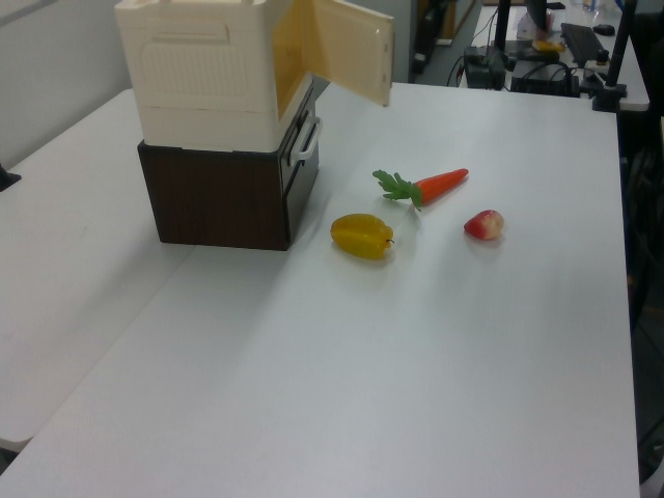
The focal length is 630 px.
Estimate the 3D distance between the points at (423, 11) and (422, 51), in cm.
6.6
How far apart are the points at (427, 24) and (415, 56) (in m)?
0.08
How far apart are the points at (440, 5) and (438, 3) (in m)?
0.006
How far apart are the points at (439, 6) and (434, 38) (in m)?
0.05
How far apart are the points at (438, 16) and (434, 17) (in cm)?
0.7
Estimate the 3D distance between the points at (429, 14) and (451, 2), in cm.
4.0
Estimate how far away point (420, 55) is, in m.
1.08
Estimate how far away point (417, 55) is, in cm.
107.8
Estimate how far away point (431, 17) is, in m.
1.03
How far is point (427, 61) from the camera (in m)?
1.14
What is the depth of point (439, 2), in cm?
102.2
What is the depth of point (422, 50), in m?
1.05
